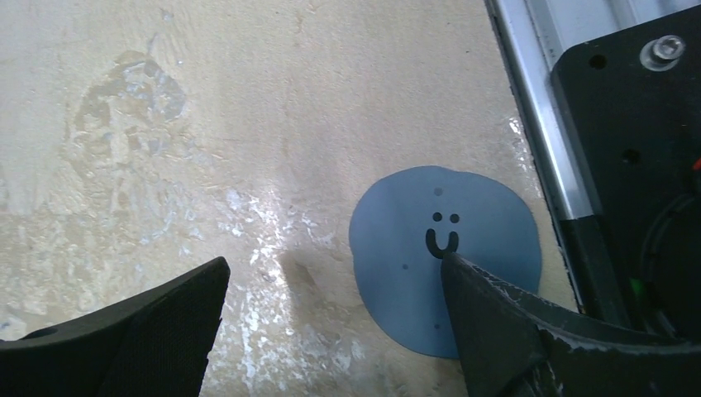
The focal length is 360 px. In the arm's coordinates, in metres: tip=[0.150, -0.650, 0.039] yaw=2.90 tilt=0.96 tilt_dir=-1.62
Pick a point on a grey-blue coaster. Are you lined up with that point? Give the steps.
Grey-blue coaster: pixel (405, 265)
Where the gripper would land if lowered straight down: (350, 259)
Offset right in the image ≈ 0.025 m
Offset up in the image ≈ -0.003 m
Image right, in the arm's axes = (cos(yaw), sin(yaw)) = (cos(2.90), sin(2.90)) = (-0.971, 0.239)
Image up, in the arm's axes = (-sin(yaw), cos(yaw)) = (-0.239, -0.971)
Move = offset right × image right + offset up × image up = 0.025 × (-0.971, 0.239) + (-0.003) × (-0.239, -0.971) = (-0.024, 0.009) m
Target = tip + move = (0.150, -0.650) + (-0.024, 0.009) = (0.126, -0.641) m
Length of the move = √((-0.024)² + 0.009²) = 0.026 m
Lined up (within 0.02 m)? 0.026 ≥ 0.02, so no
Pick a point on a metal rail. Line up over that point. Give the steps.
Metal rail: pixel (537, 107)
Where the gripper would land if lowered straight down: (350, 259)
Offset right in the image ≈ 0.085 m
Offset up in the image ≈ 0.066 m
Image right, in the arm's axes = (cos(yaw), sin(yaw)) = (cos(2.90), sin(2.90)) = (-0.971, 0.239)
Image up, in the arm's axes = (-sin(yaw), cos(yaw)) = (-0.239, -0.971)
Move = offset right × image right + offset up × image up = 0.085 × (-0.971, 0.239) + 0.066 × (-0.239, -0.971) = (-0.098, -0.044) m
Target = tip + move = (0.150, -0.650) + (-0.098, -0.044) = (0.052, -0.694) m
Length of the move = √((-0.098)² + (-0.044)²) = 0.107 m
Lined up to begin with (within 0.02 m)? 0.107 ≥ 0.02, so no
